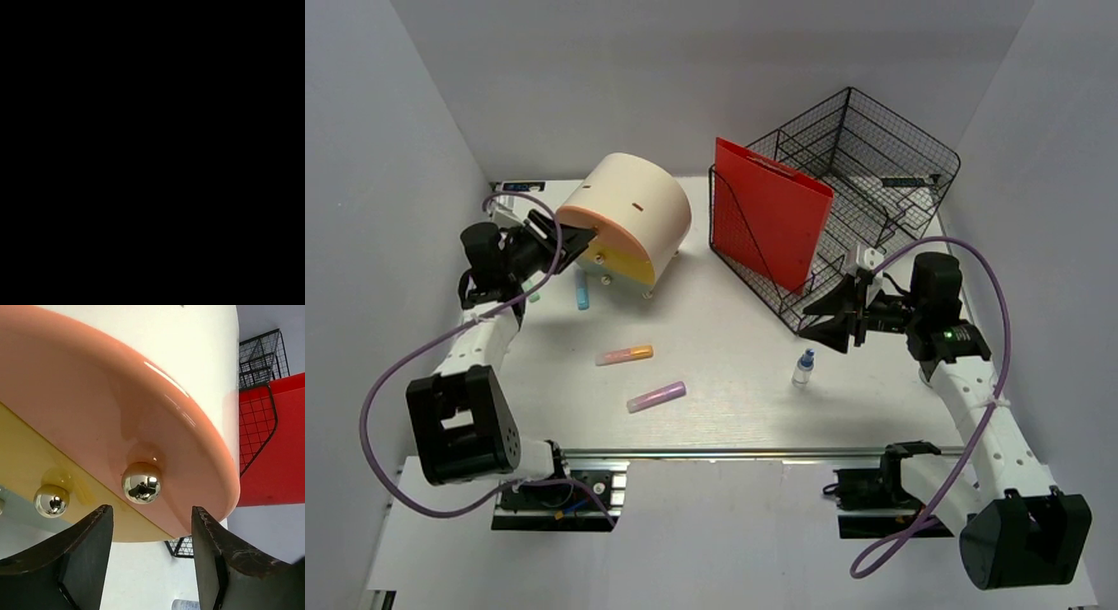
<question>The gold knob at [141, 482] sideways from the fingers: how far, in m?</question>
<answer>Around 0.005 m left.</answer>
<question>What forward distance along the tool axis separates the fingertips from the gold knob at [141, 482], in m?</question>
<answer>Looks like 0.012 m.</answer>
